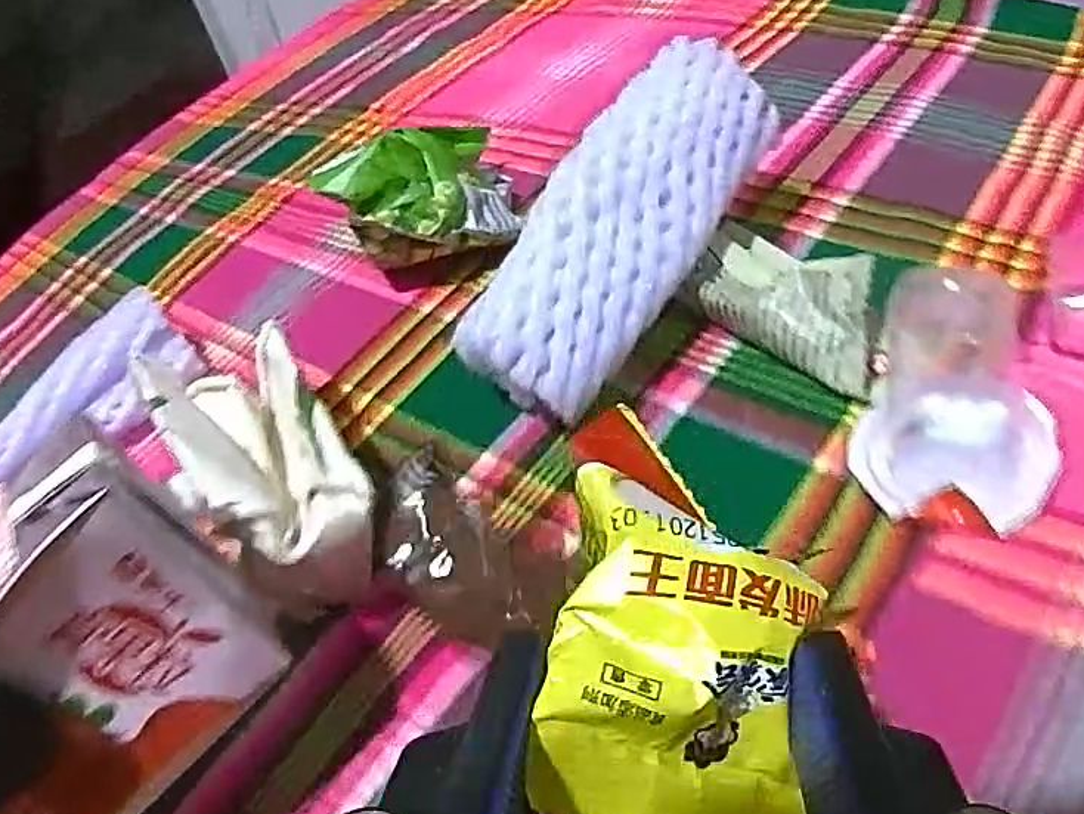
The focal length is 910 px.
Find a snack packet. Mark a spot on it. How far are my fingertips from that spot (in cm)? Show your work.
Where the fingertips would meet: at (670, 685), depth ≈ 12.9 cm
Snack packet: at (656, 724), depth ≈ 10.9 cm
Forward = object depth − fingertip depth = 10.9 − 12.9 = -2.0 cm
Right of the fingertips ≈ -0.2 cm
Down from the fingertips ≈ 0.0 cm
Straight-line distance = √(forward² + right² + down²) = √((-2.0)² + (-0.2)² + 0.0²) = 2.0 cm
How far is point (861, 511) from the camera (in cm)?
19.1
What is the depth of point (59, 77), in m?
2.402
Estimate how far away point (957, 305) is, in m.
0.167
